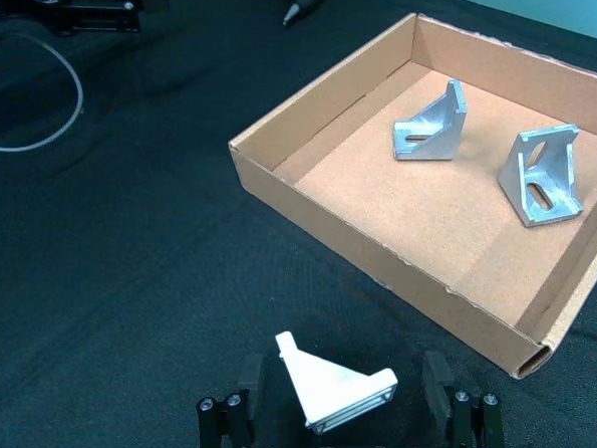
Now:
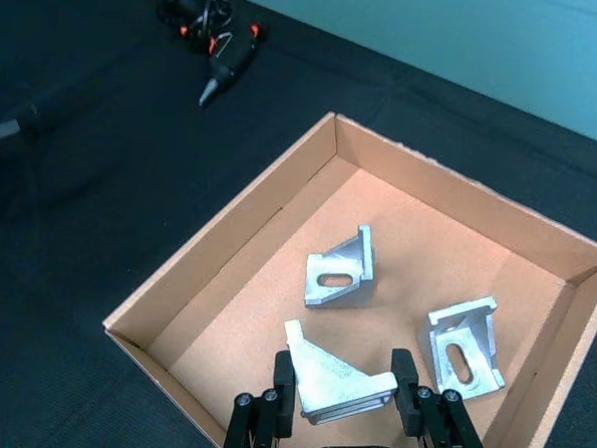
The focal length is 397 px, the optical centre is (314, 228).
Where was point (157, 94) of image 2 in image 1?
[243, 20]
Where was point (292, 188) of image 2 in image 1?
[375, 77]
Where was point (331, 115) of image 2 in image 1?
[412, 14]
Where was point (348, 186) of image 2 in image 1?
[424, 81]
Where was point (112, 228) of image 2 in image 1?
[213, 108]
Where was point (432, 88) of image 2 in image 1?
[493, 17]
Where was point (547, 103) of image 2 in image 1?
hidden
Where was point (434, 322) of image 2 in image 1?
[525, 139]
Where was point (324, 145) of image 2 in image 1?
[404, 44]
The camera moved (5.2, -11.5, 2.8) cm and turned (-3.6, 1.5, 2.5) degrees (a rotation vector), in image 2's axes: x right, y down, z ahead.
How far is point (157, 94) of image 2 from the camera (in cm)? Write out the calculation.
Same point in image 1: (243, 20)
Lens distortion: small
Without the rotation = (243, 20) rotated by (3.6, -1.5, -2.5) degrees = (219, -10)
Parallax in y = -10 - 94 = -104 px
Pixels from centre = -10 - 228 = -238 px
Depth = (focal length * move down - pixels from centre * move ahead) / parallax = (397 * (-11.5) - (-238) * 2.8) / (-104) = (-4565.5 - (-666.4)) / (-104) = -3899.1 / (-104) = 37.5 cm
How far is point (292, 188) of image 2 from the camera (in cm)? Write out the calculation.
Same point in image 1: (375, 77)
Lens distortion: small
Without the rotation = (375, 77) rotated by (3.6, -1.5, -2.5) degrees = (359, 46)
Parallax in y = 46 - 188 = -142 px
Pixels from centre = 46 - 228 = -182 px
Depth = (focal length * move down - pixels from centre * move ahead) / parallax = (397 * (-11.5) - (-182) * 2.8) / (-142) = (-4565.5 - (-509.6)) / (-142) = -4055.9 / (-142) = 28.6 cm
